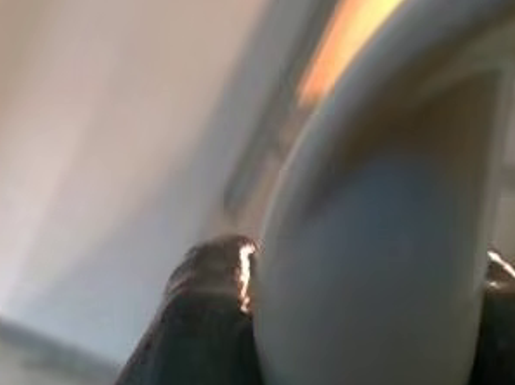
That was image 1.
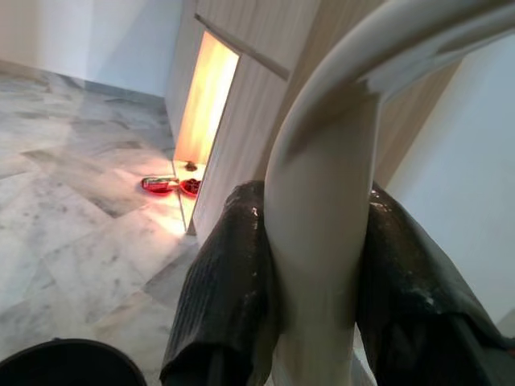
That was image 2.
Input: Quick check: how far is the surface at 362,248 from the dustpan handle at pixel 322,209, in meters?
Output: 0.013m
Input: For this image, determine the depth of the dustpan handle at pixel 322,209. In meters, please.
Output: 0.059m
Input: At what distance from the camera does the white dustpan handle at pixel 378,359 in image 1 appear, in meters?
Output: 0.061m
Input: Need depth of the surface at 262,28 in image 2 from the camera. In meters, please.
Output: 0.843m
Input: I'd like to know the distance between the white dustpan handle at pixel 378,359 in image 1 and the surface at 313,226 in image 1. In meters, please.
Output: 0.013m
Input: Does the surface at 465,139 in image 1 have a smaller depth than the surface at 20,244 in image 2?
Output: yes
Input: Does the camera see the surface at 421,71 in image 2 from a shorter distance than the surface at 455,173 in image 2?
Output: yes
